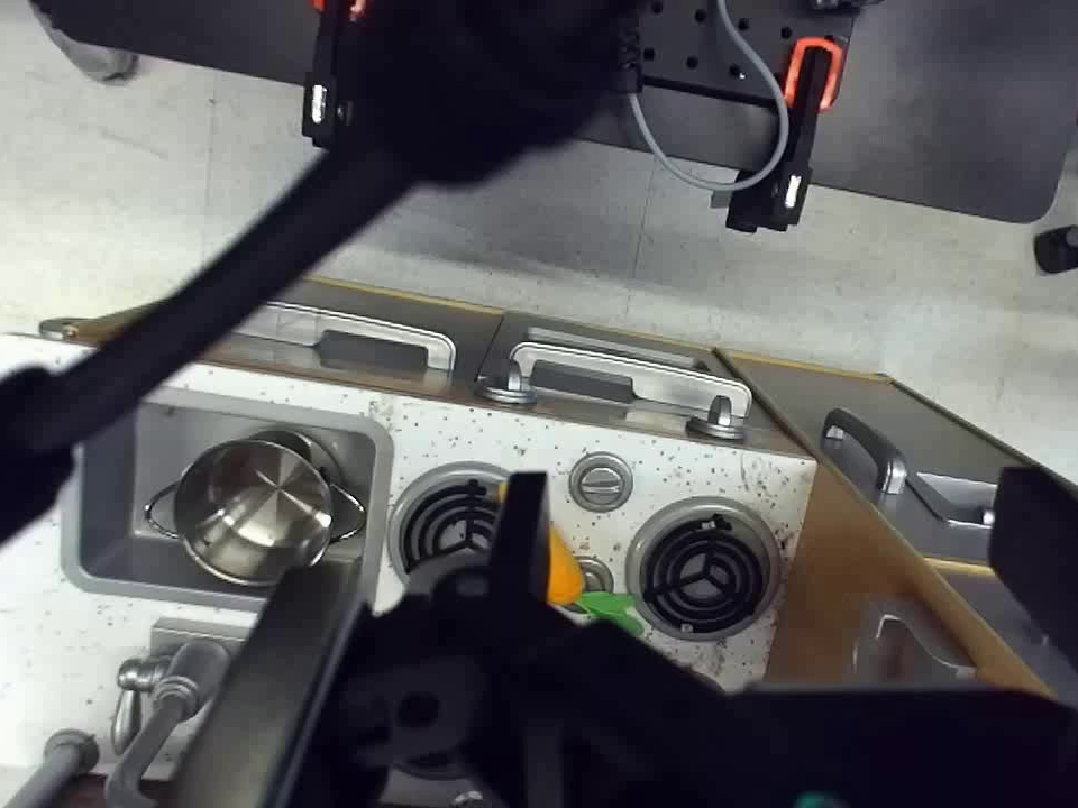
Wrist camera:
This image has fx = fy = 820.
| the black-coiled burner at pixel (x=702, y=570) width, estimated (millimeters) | 106 |
